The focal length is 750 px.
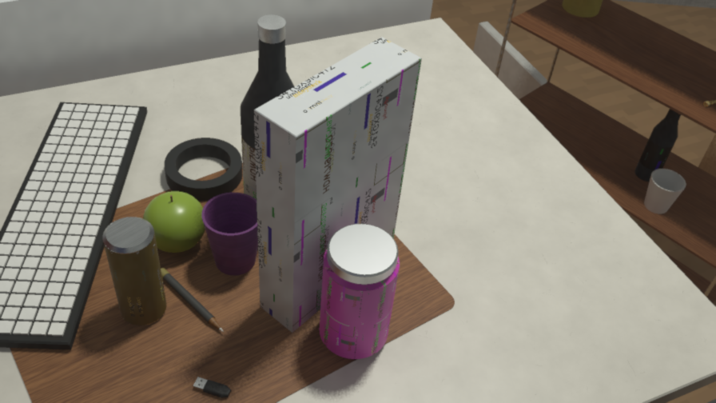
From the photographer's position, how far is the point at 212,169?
1.071m

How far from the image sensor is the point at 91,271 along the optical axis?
90.3 cm

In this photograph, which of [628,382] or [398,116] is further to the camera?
[628,382]

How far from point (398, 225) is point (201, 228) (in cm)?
26.5

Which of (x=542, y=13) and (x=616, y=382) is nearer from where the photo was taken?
(x=616, y=382)

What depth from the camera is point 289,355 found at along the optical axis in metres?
0.855

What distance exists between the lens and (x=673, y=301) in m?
0.956

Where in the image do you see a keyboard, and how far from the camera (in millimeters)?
(63, 222), 952 millimeters

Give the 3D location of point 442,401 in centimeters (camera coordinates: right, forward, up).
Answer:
(9.3, 82.8, -22.2)

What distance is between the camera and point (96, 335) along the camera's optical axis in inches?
33.65

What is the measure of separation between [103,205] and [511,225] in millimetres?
549

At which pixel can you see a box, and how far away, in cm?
(329, 169), 74.5 cm

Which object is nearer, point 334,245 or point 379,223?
point 334,245

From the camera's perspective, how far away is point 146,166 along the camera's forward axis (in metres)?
1.064

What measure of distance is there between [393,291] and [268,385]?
17.6cm

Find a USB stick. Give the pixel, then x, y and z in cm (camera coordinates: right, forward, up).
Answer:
(212, 388), at (-15.8, 80.8, -20.2)

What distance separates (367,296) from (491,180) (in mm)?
397

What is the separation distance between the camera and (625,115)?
264.2 cm

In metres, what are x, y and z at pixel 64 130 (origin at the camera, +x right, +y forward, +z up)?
(-0.426, 1.083, 0.103)

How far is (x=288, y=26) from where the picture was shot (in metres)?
1.354
